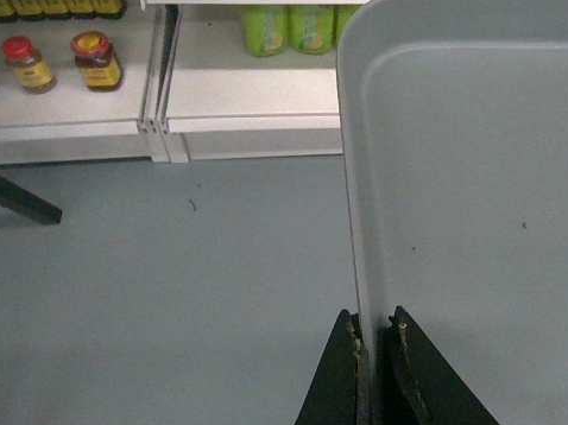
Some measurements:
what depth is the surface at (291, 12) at 104.5 cm
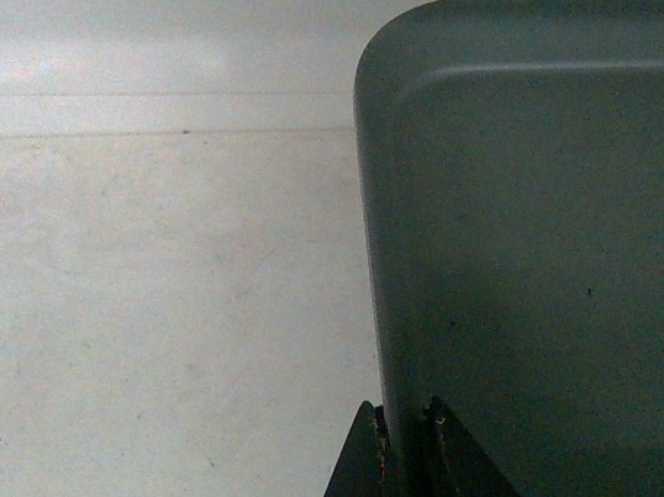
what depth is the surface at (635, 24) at 15.5 cm
